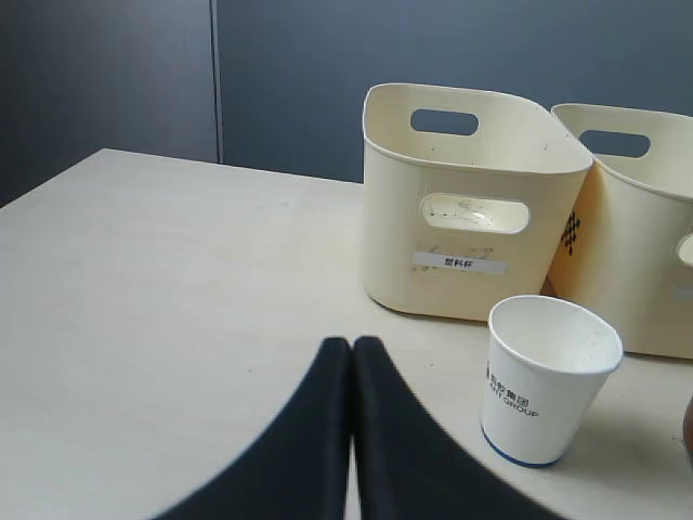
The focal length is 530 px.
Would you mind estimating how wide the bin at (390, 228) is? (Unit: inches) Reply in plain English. The width of the bin at (390, 228) is 6.6in.
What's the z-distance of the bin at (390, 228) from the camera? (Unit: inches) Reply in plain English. Measured from the camera, the bin at (390, 228) is 17.6in away.
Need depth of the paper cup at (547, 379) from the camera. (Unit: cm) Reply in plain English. The range from the camera to the paper cup at (547, 379) is 30.9cm.
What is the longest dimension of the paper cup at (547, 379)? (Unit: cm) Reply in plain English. Judging from the image, the paper cup at (547, 379) is about 11.0cm long.
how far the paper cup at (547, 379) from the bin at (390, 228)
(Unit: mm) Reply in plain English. The distance of the paper cup at (547, 379) from the bin at (390, 228) is about 183mm.
